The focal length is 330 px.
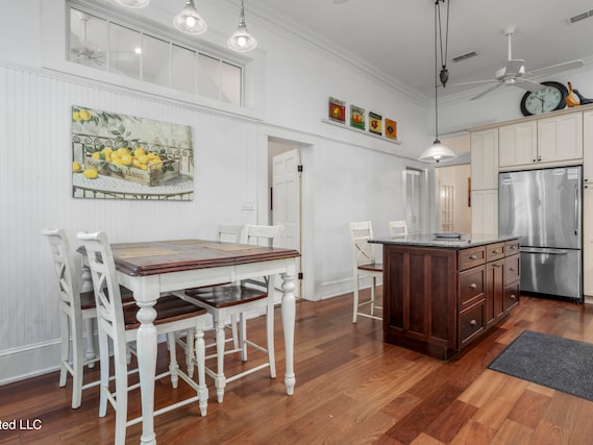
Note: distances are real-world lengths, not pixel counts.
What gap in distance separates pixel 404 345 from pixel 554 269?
2868mm

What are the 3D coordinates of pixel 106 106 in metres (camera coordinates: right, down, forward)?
(-1.48, -0.90, 2.48)

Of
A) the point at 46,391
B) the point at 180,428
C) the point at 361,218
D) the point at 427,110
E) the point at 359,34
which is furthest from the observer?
the point at 427,110

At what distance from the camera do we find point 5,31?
2073mm

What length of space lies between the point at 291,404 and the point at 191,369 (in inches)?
27.4

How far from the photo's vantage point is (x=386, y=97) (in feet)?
17.6

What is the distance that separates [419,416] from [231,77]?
3341 mm

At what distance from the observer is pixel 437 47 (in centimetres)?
440

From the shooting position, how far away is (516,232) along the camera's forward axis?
15.0ft

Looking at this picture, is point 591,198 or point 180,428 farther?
point 591,198

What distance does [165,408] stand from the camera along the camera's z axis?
1703 mm

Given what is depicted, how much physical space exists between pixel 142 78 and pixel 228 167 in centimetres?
107

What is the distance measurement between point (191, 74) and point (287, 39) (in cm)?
136

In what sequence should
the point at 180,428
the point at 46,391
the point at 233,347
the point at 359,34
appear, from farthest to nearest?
the point at 359,34 → the point at 233,347 → the point at 46,391 → the point at 180,428

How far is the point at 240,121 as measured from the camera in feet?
11.0

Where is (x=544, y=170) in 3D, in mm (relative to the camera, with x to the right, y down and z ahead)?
(3191, -672, 4339)

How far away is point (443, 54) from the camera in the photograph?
181 inches

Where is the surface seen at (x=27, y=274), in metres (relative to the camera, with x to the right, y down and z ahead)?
(-1.85, 0.36, 2.17)

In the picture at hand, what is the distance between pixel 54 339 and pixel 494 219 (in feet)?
17.6

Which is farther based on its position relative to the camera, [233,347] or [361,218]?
[361,218]

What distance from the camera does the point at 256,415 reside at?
178cm

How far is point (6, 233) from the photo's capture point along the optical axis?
2088mm
